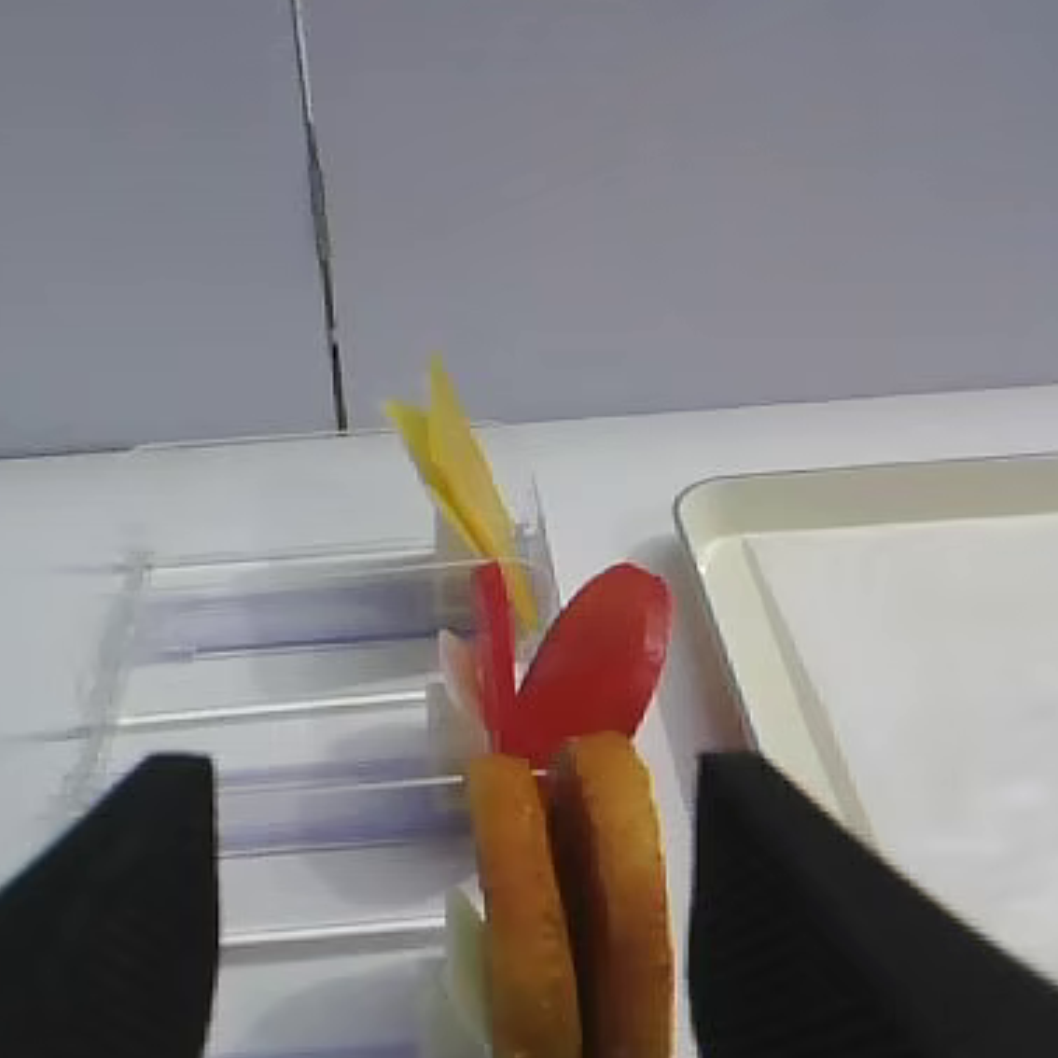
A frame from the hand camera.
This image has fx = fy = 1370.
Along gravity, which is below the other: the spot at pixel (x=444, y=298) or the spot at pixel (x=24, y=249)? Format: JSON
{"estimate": "spot at pixel (x=444, y=298)"}
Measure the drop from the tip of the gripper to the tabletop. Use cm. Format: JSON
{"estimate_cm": 24.1}
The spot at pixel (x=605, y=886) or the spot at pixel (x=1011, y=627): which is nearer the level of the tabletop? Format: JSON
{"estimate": "spot at pixel (x=1011, y=627)"}
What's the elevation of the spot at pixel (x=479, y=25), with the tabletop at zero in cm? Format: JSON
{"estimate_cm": 19.8}
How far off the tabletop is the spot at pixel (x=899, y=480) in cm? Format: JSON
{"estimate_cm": 1.8}
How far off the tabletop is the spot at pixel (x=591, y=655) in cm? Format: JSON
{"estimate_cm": 6.0}
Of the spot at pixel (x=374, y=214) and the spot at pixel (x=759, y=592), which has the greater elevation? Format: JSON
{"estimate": "spot at pixel (x=374, y=214)"}
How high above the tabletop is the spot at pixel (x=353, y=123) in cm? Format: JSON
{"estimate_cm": 15.9}
